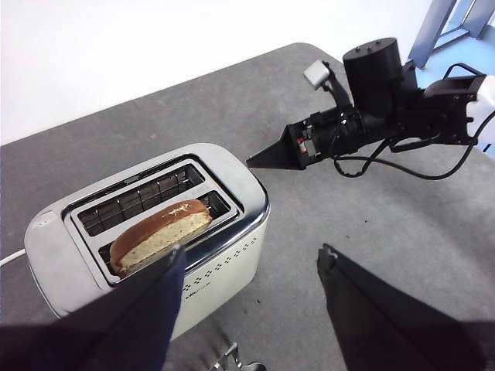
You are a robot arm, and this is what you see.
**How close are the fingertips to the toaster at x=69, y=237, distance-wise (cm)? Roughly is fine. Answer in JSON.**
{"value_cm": 30}

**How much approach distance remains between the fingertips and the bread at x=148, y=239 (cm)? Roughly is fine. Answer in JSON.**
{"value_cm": 17}

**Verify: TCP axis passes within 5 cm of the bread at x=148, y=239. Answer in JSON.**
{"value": false}

